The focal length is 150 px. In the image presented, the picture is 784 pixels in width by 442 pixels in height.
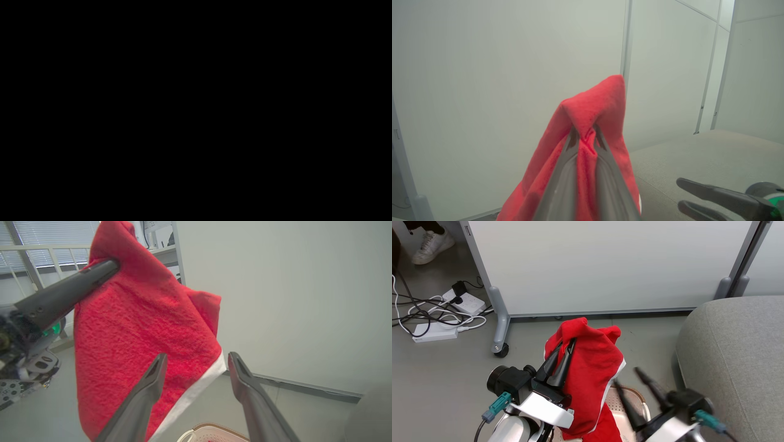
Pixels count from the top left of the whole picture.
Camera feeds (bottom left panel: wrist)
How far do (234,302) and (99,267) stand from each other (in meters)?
0.666

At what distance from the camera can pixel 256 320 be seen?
27.73 inches

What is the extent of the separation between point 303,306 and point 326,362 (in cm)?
26.5

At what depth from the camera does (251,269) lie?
61.9cm

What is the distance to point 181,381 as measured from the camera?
0.140m

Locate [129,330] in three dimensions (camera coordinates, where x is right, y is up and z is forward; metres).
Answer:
(-0.060, 0.013, 0.133)

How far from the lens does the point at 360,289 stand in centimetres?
48.2

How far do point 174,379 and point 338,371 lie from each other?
0.805 m

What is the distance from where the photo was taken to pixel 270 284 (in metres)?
0.610

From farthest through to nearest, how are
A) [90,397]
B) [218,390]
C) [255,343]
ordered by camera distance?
[218,390] → [255,343] → [90,397]

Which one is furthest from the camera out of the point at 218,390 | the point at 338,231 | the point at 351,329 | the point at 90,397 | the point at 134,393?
the point at 218,390

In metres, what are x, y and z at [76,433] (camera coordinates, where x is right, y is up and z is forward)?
(-0.612, -0.449, 0.741)

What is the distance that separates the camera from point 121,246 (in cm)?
12.3

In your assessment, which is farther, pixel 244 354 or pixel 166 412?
pixel 244 354

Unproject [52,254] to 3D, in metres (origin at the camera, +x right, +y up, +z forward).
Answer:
(-1.685, 1.052, 1.667)

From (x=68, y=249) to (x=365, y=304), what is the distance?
273.9cm

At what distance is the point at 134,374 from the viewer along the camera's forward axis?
0.132m

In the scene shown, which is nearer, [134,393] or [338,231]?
[134,393]

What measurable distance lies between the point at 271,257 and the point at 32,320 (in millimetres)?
694

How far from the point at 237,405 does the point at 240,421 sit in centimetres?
9.1

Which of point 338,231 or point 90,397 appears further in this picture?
point 338,231

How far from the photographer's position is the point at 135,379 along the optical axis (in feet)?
0.432

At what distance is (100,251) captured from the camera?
0.411ft
